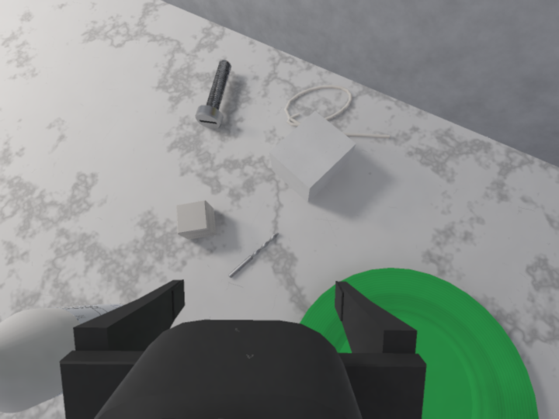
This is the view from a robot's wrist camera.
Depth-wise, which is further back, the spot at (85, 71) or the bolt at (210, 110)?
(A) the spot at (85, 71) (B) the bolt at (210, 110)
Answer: A
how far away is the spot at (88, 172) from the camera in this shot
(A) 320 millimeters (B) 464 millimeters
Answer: A
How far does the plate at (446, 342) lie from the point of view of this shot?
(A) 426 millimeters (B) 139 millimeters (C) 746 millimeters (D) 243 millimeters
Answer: D
